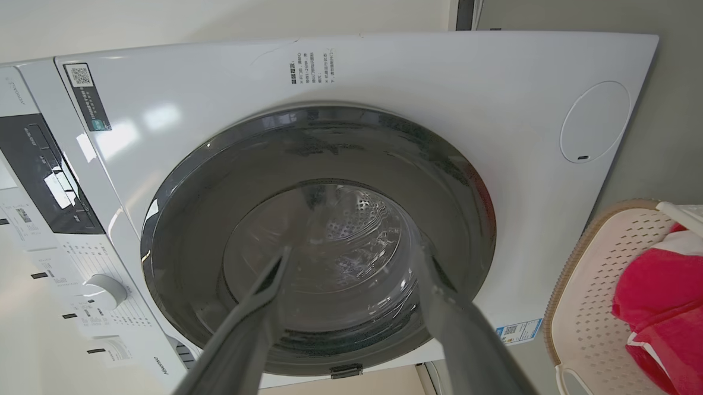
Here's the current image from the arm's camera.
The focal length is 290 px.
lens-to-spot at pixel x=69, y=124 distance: 10.2 inches
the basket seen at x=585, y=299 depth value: 12.6 inches
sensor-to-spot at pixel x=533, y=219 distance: 15.0 inches
